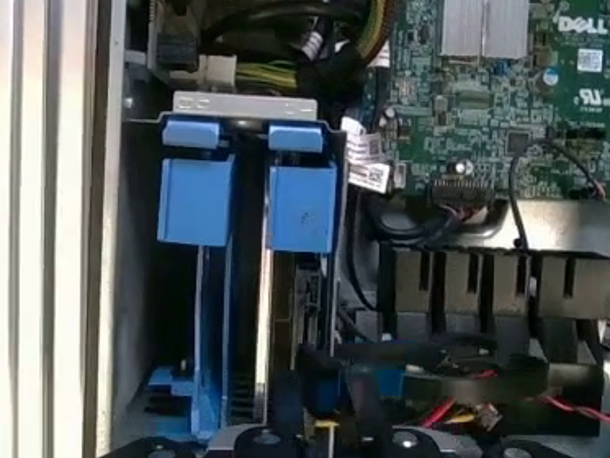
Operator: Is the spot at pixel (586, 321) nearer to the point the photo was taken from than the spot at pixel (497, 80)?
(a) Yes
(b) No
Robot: (a)
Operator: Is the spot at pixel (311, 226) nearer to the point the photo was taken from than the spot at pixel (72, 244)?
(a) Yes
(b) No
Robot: (a)
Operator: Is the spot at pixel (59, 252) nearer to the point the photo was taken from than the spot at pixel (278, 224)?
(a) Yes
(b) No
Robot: (b)
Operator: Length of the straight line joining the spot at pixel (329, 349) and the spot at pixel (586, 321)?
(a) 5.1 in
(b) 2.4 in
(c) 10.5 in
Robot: (a)
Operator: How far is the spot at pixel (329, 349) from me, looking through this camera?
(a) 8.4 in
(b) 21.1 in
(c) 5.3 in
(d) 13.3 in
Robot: (a)
